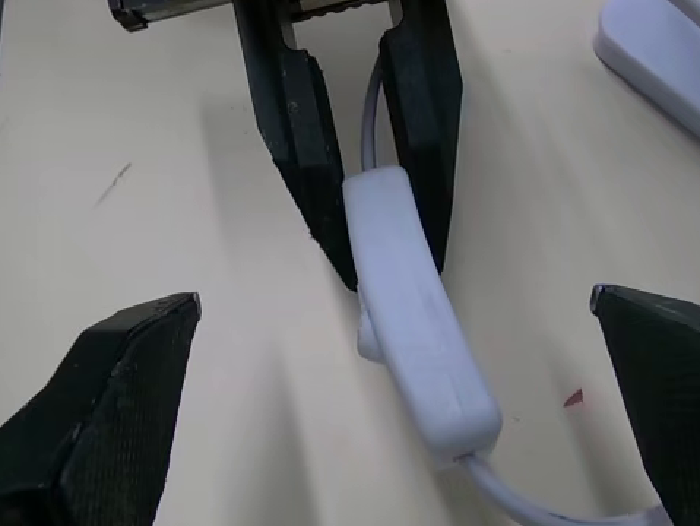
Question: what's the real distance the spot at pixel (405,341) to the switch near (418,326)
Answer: 3 mm

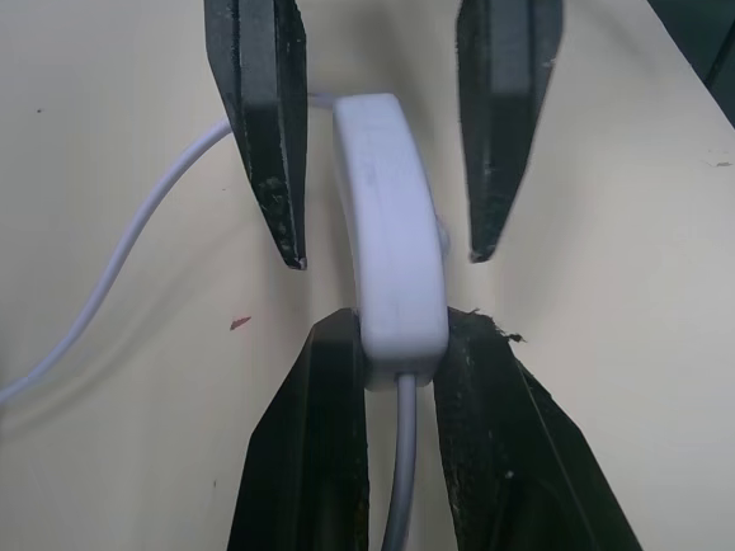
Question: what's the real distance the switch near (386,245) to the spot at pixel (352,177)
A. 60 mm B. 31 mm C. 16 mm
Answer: C.

